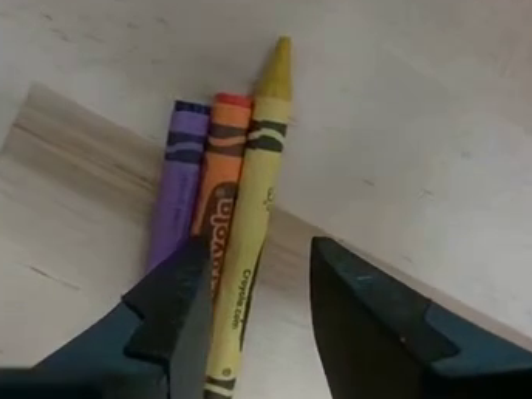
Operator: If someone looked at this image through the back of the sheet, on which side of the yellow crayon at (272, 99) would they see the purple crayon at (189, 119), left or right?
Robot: Right.
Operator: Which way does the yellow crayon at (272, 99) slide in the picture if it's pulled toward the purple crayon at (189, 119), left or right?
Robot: Left.
